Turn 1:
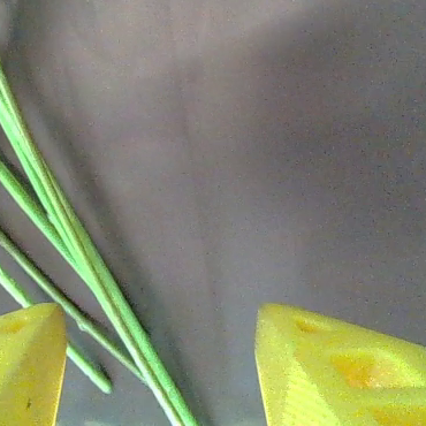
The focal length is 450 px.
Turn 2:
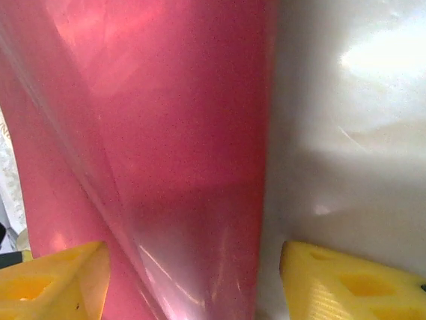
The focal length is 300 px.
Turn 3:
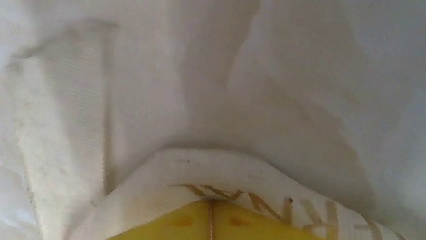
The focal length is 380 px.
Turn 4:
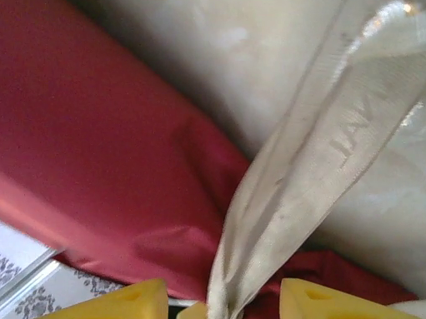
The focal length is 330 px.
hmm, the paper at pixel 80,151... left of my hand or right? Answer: left
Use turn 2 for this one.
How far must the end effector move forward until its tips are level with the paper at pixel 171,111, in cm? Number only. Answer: 2.1
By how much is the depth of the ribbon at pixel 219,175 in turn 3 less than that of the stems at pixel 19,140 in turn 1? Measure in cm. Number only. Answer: 9.6
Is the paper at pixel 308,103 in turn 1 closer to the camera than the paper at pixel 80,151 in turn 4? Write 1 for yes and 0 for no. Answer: 0
